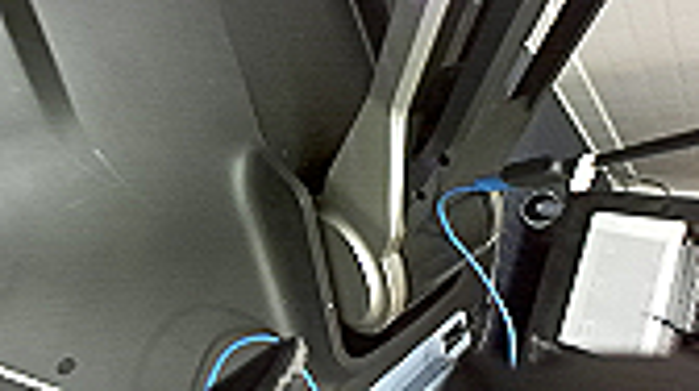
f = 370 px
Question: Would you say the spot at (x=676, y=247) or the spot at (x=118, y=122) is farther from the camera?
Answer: spot at (x=676, y=247)

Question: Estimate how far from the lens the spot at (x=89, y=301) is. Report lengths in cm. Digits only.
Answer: 24.0

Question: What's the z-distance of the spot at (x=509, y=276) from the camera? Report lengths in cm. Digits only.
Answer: 127.8

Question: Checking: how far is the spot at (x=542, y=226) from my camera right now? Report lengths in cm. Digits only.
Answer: 120.2

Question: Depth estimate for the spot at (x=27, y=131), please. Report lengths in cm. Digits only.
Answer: 22.3

